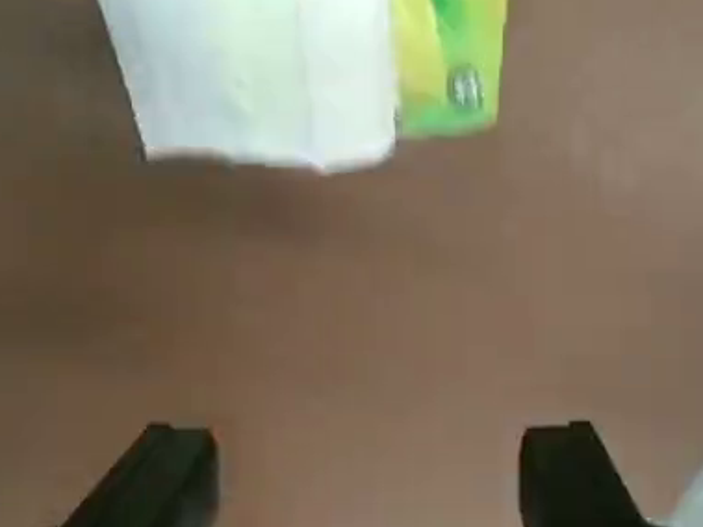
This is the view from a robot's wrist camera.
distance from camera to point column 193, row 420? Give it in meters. The depth is 0.367 meters.
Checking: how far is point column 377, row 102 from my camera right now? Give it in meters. It's 0.241 meters away.
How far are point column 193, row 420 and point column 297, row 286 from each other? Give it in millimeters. Close to 85 millimeters.
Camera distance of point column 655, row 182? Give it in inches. Depth: 15.4 inches.
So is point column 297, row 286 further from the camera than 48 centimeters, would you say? Nope.
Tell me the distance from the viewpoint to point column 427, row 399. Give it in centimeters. About 40.9 centimeters.
